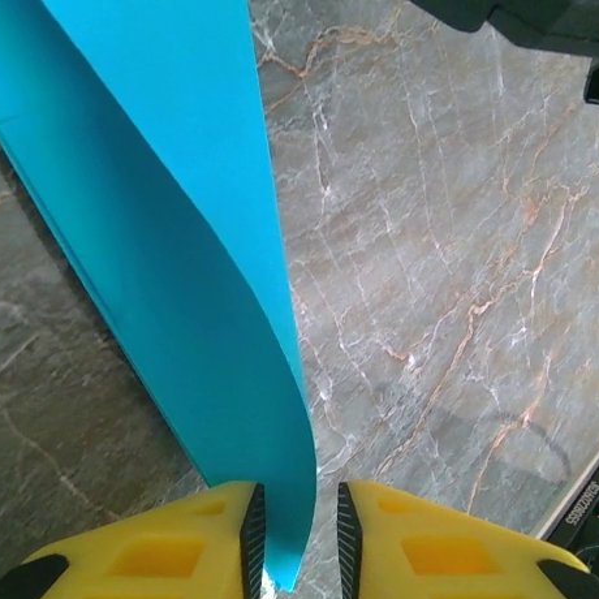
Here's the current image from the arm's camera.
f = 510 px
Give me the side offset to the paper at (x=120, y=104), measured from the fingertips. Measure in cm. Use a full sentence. Compared with the fingertips, the paper at (x=120, y=104) sits off to the side by 2.4cm to the left.
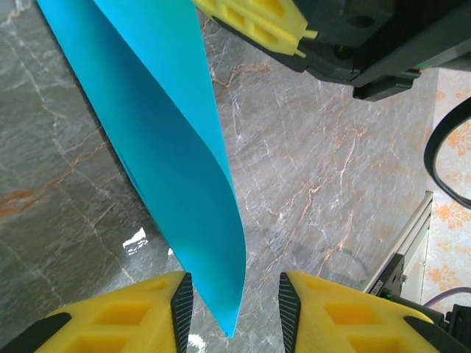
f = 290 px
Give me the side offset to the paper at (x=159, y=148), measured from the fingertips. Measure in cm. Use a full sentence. Compared with the fingertips, the paper at (x=159, y=148) sits off to the side by 2.5cm to the left.
